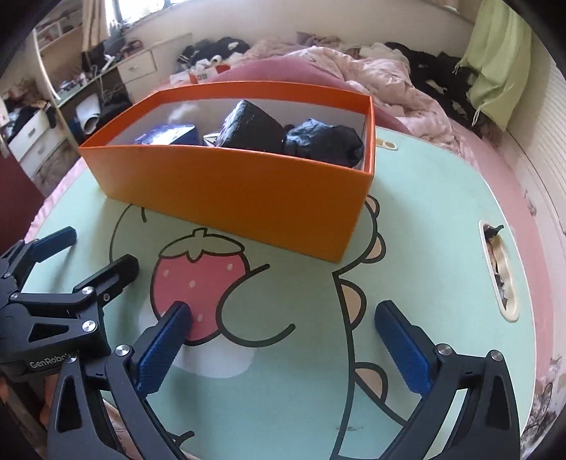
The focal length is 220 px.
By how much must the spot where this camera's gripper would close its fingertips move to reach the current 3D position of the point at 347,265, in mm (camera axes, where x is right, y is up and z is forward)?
(38, 21, 2)

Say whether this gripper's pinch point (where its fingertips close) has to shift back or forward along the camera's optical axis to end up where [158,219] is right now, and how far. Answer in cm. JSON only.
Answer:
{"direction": "forward", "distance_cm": 2.5}

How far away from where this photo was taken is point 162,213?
0.157 metres

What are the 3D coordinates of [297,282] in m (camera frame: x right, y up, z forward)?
(0.008, -0.025, 0.125)

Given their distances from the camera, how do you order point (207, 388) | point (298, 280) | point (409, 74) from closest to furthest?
point (207, 388)
point (298, 280)
point (409, 74)

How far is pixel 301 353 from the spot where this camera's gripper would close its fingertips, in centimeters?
3.6

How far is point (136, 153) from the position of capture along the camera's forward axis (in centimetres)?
10.3

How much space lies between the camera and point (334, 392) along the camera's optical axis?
0.289ft

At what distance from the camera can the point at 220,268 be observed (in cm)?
13.0

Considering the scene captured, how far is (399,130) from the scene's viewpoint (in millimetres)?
255

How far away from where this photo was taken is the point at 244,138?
0.410ft

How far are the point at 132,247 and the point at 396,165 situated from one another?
25.5 centimetres

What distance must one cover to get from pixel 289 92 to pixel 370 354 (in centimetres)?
20.6

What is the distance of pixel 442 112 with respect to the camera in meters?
0.488

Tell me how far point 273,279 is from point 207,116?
17.2 centimetres

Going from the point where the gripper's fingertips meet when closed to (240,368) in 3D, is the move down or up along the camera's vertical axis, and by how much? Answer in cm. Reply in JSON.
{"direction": "down", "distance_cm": 2.9}

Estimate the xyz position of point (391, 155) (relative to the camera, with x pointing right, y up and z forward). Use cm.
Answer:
(12.0, 9.4, 20.7)

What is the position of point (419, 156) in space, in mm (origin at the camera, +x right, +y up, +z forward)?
(164, 101, 211)

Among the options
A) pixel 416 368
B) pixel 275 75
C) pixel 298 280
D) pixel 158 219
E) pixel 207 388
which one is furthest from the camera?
pixel 275 75

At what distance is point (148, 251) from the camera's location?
137 millimetres

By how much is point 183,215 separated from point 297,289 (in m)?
0.096

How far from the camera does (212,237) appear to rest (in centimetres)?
14.3

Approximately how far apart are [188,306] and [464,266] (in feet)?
0.643

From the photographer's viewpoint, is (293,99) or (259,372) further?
(293,99)

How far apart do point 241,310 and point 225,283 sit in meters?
0.019

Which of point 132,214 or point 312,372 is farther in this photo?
point 132,214

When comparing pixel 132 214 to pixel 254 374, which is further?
pixel 132 214
